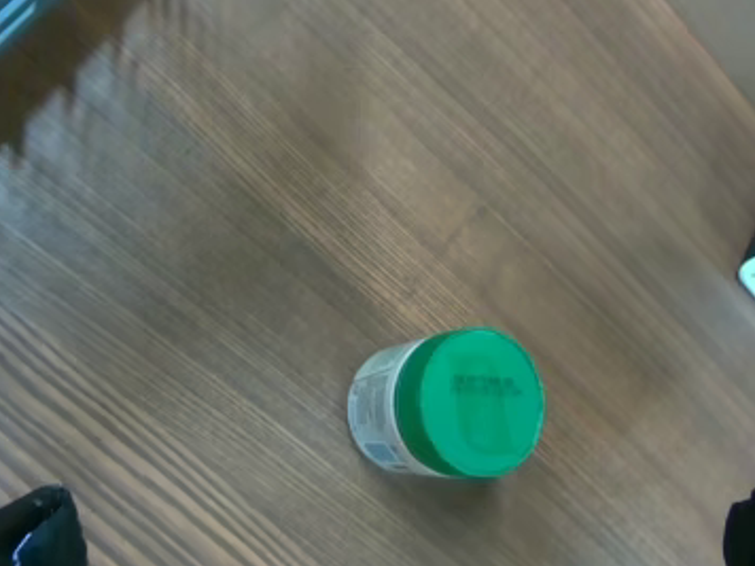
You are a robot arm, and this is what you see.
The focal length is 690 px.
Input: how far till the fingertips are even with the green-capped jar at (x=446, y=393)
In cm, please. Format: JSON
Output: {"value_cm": 17.5}
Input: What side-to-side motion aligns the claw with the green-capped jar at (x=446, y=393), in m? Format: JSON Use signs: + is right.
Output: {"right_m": 0.013}
